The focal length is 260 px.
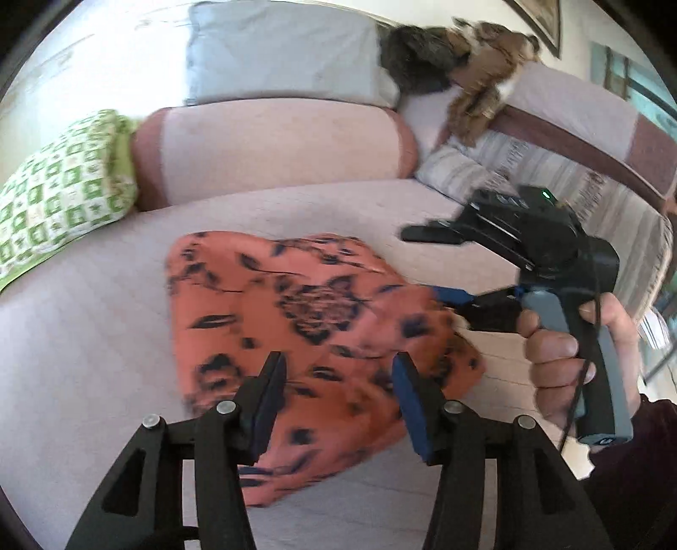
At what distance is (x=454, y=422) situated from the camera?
0.067 meters

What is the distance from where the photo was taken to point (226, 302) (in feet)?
0.659

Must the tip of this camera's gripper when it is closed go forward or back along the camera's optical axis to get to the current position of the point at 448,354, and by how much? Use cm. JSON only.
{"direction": "forward", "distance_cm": 6.3}

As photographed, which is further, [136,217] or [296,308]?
[136,217]

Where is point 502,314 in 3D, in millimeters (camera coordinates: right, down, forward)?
(141, 21, 189)

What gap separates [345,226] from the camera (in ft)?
1.421

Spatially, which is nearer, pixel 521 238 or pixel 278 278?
pixel 521 238

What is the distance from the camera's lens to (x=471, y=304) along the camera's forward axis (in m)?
0.210

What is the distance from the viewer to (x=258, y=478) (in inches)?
4.32

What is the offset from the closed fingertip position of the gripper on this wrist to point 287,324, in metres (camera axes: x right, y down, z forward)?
(-0.040, -0.008, 0.073)

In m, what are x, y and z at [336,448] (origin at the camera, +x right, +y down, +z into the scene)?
(-0.001, 0.086, 0.122)

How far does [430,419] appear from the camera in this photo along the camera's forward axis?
0.073 m

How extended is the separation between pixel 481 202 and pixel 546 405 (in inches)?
5.68

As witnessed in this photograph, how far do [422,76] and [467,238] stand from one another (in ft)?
2.816

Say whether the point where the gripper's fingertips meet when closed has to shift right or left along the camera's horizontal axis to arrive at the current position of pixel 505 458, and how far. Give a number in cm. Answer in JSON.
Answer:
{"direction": "right", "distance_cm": 5.2}

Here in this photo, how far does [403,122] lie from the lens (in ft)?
2.246

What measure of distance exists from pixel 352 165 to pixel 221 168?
1.088 feet

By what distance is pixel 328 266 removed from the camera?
248 millimetres

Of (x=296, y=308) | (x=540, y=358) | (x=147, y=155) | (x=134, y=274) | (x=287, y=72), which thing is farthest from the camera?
(x=287, y=72)

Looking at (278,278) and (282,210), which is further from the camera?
(282,210)

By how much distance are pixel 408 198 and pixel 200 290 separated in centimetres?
51.4

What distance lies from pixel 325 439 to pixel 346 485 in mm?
75

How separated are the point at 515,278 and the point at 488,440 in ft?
1.452

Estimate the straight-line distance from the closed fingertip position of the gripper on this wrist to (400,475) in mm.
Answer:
125

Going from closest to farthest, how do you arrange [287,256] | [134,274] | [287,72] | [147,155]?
1. [287,256]
2. [134,274]
3. [147,155]
4. [287,72]

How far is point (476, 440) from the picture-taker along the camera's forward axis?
0.189ft

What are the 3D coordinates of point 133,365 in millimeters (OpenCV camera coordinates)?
(-207, 76, 194)
